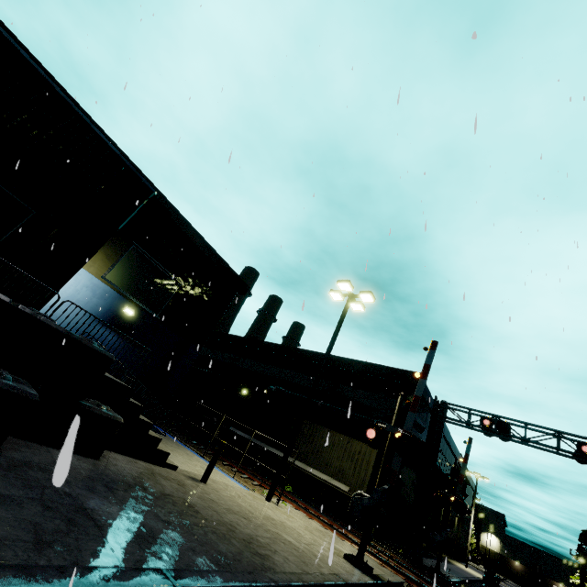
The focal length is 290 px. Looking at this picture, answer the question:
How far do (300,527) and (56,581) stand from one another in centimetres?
901

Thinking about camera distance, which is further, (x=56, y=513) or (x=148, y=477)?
(x=148, y=477)

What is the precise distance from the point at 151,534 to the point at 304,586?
9.64ft

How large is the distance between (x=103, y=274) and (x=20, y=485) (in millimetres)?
14164

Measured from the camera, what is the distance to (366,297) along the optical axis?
1486cm

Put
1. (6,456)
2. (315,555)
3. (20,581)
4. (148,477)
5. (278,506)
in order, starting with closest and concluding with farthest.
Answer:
1. (20,581)
2. (6,456)
3. (148,477)
4. (315,555)
5. (278,506)

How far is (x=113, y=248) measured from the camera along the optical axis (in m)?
15.9

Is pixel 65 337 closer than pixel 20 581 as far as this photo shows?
No

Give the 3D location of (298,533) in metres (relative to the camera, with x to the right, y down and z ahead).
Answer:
(0.15, 7.07, 8.65)

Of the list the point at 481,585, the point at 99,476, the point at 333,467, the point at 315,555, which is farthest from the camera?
the point at 481,585

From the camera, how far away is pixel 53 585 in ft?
7.90

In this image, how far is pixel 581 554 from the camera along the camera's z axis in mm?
67438

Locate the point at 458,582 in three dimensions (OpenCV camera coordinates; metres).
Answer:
(9.88, 17.36, 17.61)

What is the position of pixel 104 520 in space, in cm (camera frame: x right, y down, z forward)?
(-248, 298, 385)

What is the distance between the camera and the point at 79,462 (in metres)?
5.35

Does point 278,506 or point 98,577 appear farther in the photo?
point 278,506

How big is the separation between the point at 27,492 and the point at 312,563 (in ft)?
19.4

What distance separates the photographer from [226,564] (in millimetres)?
4387

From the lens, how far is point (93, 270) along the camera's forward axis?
49.9 ft

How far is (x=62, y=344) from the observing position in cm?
506

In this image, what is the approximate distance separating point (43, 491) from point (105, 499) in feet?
3.15

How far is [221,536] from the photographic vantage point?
539 cm

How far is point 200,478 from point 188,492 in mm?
2351
